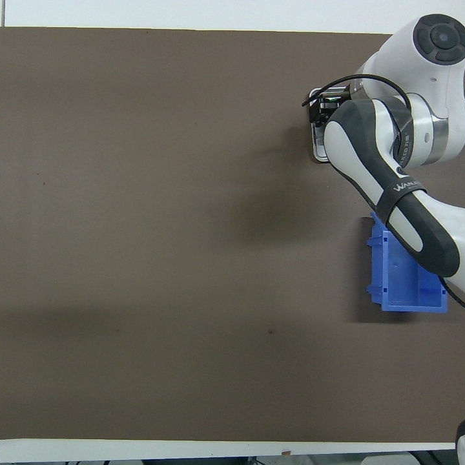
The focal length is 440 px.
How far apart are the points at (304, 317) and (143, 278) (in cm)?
31.6
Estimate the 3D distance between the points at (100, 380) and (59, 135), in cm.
47.9
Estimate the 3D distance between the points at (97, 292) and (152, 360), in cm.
16.4
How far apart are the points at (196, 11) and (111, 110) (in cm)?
26.3
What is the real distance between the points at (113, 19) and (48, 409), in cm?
76.6
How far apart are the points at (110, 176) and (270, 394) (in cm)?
51.4
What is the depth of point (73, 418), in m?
0.82
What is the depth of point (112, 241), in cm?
84.9
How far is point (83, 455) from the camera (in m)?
0.82
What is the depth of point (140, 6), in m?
0.89
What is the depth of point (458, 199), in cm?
85.5
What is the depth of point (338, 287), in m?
0.84
